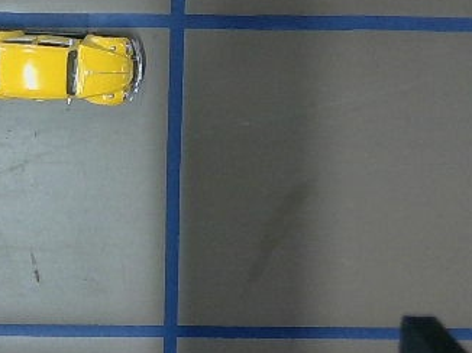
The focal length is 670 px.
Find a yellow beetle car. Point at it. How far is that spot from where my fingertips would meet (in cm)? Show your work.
Where the fingertips would meet: at (189, 337), depth ≈ 16.0 cm
Yellow beetle car: at (96, 68), depth ≈ 45.0 cm
Forward = object depth − fingertip depth = 45.0 − 16.0 = 29.0 cm
Right of the fingertips ≈ -4.0 cm
Down from the fingertips ≈ -7.6 cm
Straight-line distance = √(forward² + right² + down²) = √(29.0² + (-4.0)² + (-7.6)²) = 30.2 cm
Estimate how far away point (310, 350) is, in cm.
52.2
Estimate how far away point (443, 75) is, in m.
0.482
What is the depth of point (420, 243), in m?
0.506
